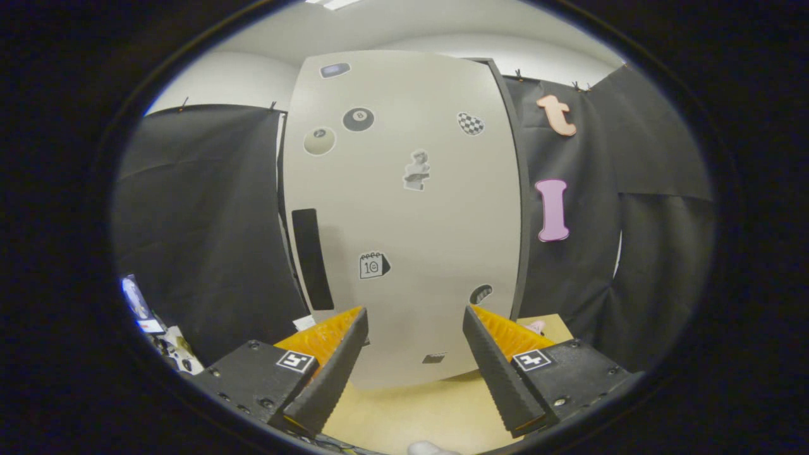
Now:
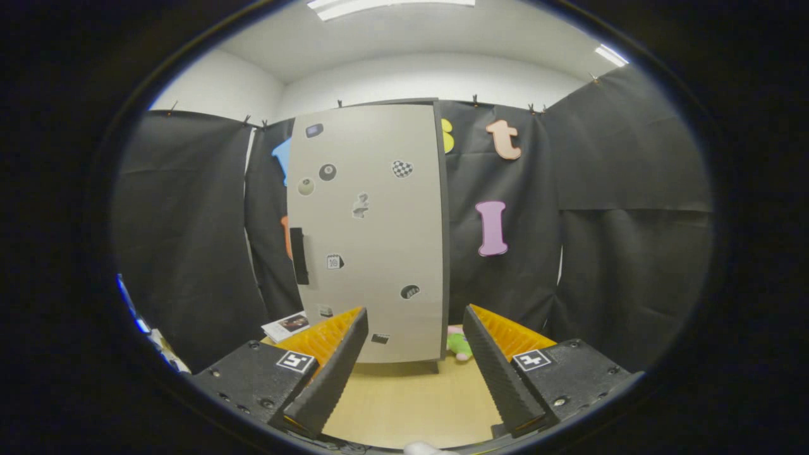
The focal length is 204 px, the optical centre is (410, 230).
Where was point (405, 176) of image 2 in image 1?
[476, 133]
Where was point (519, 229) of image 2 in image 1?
[580, 212]
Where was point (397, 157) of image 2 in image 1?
[462, 109]
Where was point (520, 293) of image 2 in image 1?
[577, 284]
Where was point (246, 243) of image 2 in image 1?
[281, 231]
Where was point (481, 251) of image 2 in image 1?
[542, 236]
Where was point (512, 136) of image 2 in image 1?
[564, 112]
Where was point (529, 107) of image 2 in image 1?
[574, 85]
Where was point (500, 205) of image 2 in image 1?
[561, 184]
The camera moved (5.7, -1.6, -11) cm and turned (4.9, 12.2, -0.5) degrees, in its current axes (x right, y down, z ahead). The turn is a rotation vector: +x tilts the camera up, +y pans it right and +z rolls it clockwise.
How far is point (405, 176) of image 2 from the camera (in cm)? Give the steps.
Match in image 1: (476, 133)
Lens distortion: too large to triangulate
Estimated depth ≈ 43.8 cm
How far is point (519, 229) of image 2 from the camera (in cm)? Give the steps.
Match in image 1: (580, 212)
Lens distortion: too large to triangulate
Estimated depth ≈ 96.7 cm
